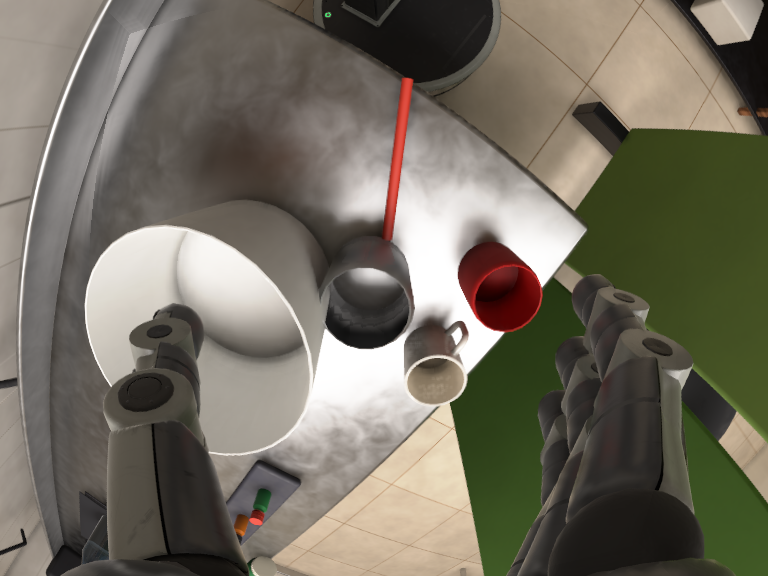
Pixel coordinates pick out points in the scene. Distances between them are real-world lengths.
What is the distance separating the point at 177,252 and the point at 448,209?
0.428 m

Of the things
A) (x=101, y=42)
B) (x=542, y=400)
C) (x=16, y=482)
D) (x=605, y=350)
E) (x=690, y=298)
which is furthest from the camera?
(x=16, y=482)

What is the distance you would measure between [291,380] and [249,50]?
48.4 centimetres

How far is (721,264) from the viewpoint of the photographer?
0.562 meters

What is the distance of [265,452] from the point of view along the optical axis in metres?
0.712

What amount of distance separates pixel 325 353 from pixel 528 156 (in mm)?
1168

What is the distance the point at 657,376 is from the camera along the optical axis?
0.216 feet

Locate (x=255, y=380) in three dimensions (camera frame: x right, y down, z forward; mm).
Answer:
(-201, 145, 553)

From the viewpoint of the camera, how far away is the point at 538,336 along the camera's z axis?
3.732 ft

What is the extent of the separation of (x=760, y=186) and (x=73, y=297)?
1.492 meters

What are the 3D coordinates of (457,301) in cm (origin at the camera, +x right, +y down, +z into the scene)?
(11.5, 2.1, 58.2)

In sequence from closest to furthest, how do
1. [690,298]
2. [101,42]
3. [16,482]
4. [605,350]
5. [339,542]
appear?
[605,350] < [101,42] < [690,298] < [16,482] < [339,542]

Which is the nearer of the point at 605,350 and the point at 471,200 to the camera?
the point at 605,350

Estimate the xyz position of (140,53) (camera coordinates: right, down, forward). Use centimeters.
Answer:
(-39.2, -37.7, 43.2)

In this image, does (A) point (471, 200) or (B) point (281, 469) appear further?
(B) point (281, 469)

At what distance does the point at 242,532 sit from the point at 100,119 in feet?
2.992

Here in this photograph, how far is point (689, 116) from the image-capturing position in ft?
4.014

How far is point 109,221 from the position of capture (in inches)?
21.04

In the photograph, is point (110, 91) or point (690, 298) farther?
point (690, 298)

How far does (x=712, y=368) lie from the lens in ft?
1.607

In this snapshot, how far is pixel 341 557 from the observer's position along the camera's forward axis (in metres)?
2.357

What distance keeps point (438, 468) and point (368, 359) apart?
163.5 centimetres

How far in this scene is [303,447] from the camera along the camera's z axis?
0.702 metres
